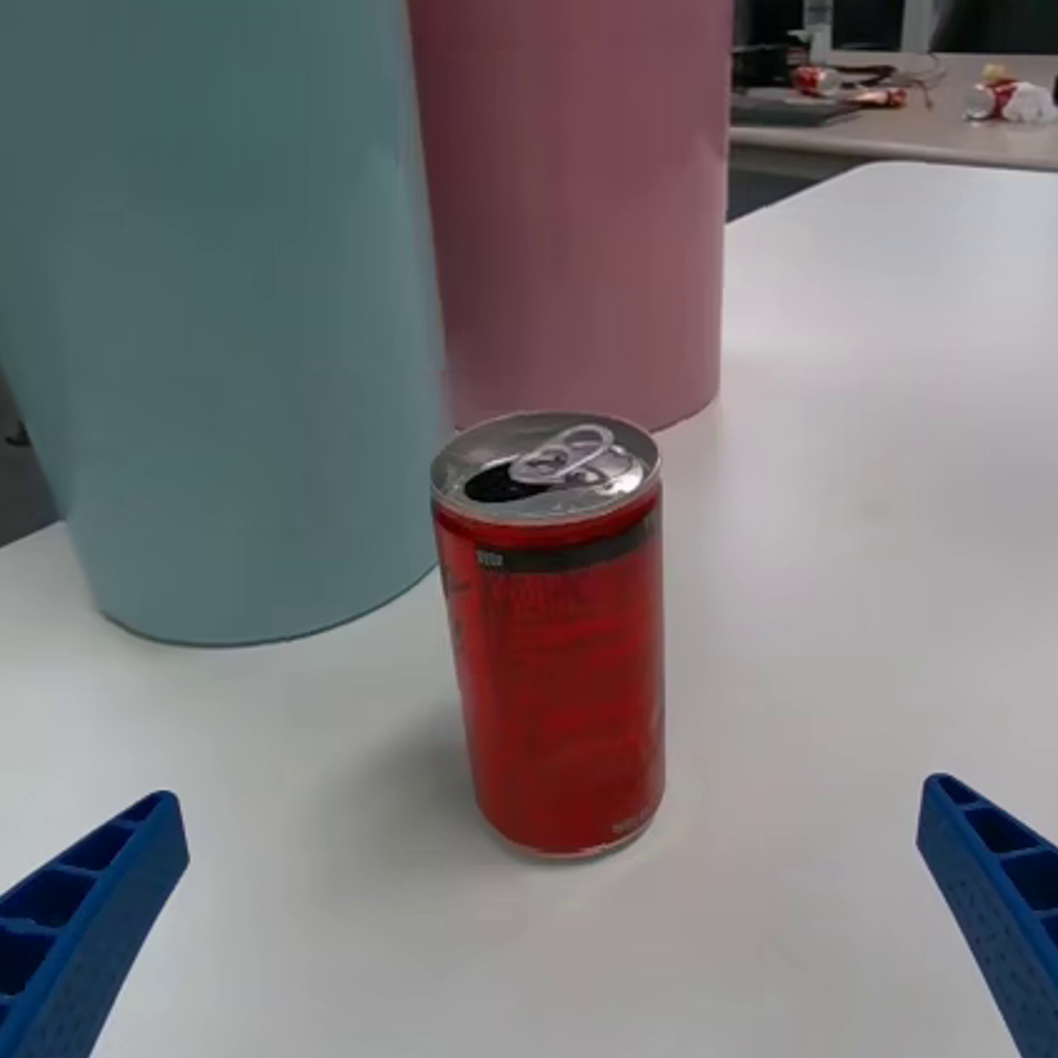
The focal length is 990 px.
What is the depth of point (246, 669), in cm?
33.2
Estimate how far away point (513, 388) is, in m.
0.449
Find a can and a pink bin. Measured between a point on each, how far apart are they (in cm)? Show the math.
Can: at (551, 561), depth ≈ 20.2 cm
Pink bin: at (576, 83), depth ≈ 37.1 cm
Difference across the image ≈ 17.7 cm
Depth difference = 37.1 − 20.2 = 16.9 cm
Total distance = √(difference across the image² + depth difference²) = √(17.7² + 16.9²) = 24.5 cm
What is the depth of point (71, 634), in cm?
35.5
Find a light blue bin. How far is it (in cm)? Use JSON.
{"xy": [196, 206], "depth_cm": 26.4}
